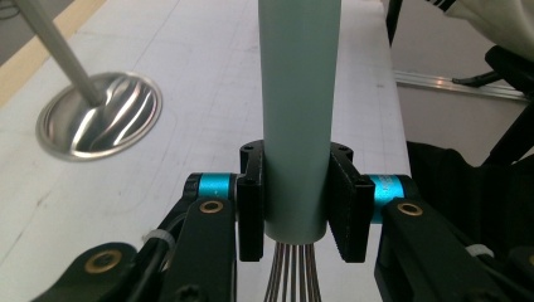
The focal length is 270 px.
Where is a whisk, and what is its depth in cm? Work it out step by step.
Location: (294, 269)
Edge pixels: (271, 272), (316, 272)
Span in the image = 316 − 271 = 45 px
True span ≈ 1.5 cm
Distance = focal length × true span ÷ span in the image = 270 × 1.5 ÷ 45 = 9.0 cm
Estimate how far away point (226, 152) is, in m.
0.313
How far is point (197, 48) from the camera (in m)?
0.421
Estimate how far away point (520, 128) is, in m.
0.487
